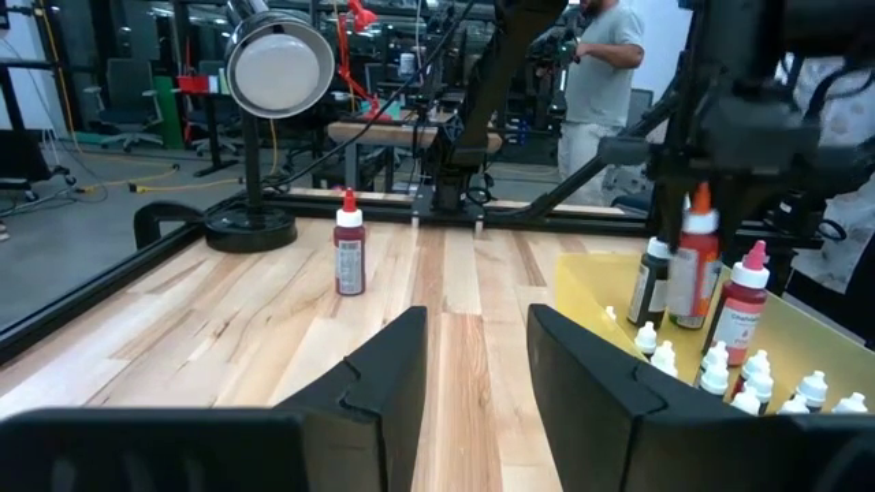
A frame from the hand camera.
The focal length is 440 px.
Operator: Estimate the distance between the camera and the white cap at (812, 387). Tell me briefly.
Robot: 33.4 centimetres or so.
Operator: how much do i slide the jaws over and up or down so they're lined up on the white cap at (812, 387)
Reply in plain English.
Robot: Needs 27.2 centimetres to the right and 15.7 centimetres down to point at the white cap at (812, 387).
Operator: fingers to the orange-capped food colouring bottle at (693, 264) how far
Tell me briefly.
Robot: That's about 36.0 centimetres.
Operator: distance from fingertips to the dark red bottle at (350, 224)? Tell me briefly.
Robot: 38.8 centimetres, roughly.
